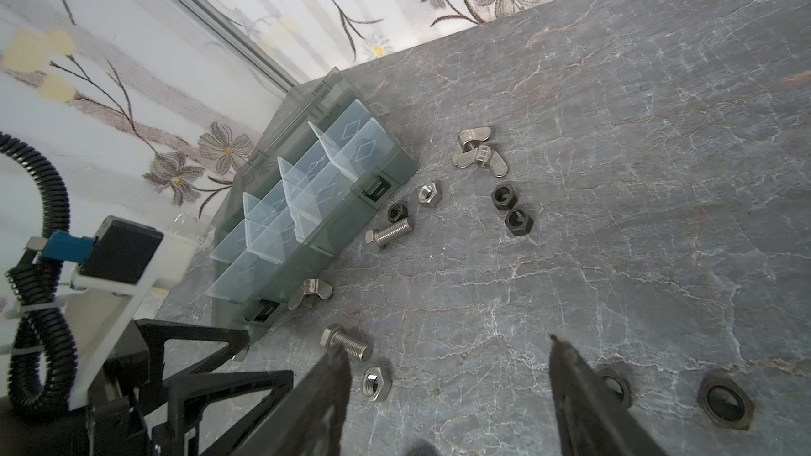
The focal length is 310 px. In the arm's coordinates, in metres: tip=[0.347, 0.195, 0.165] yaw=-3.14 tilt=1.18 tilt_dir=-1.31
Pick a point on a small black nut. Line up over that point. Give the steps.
Small black nut: at (724, 402)
Going straight down, the gripper lands at: (568, 397)
Offset right in the image ≈ 0.079 m
Offset up in the image ≈ -0.005 m
Image right, in the arm's axes = (cos(yaw), sin(yaw)) = (cos(-3.14), sin(-3.14)) = (-1.000, -0.002)
Image up, in the arm's axes = (-sin(yaw), cos(yaw)) = (0.002, -1.000)
Move = offset right · image right + offset up · image up = 0.079 · (-1.000, -0.002) + (-0.005) · (0.002, -1.000) = (-0.079, 0.005) m
Target = tip + move = (0.347, 0.195) + (-0.079, 0.005) = (0.268, 0.200) m
Distance to move = √((-0.079)² + 0.005²) = 0.079 m
Lined up to begin with (within 0.02 m)? 0.079 ≥ 0.02, so no
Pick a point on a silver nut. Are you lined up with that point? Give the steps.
Silver nut: at (377, 383)
Going straight down, the gripper lands at: (568, 397)
Offset right in the image ≈ -0.159 m
Offset up in the image ≈ 0.015 m
Image right, in the arm's axes = (cos(yaw), sin(yaw)) = (cos(-3.14), sin(-3.14)) = (-1.000, -0.002)
Image up, in the arm's axes = (-sin(yaw), cos(yaw)) = (0.002, -1.000)
Move = offset right · image right + offset up · image up = -0.159 · (-1.000, -0.002) + 0.015 · (0.002, -1.000) = (0.159, -0.015) m
Target = tip + move = (0.347, 0.195) + (0.159, -0.015) = (0.506, 0.180) m
Distance to move = √(0.159² + (-0.015)²) = 0.160 m
Lined up (within 0.02 m)? 0.160 ≥ 0.02, so no
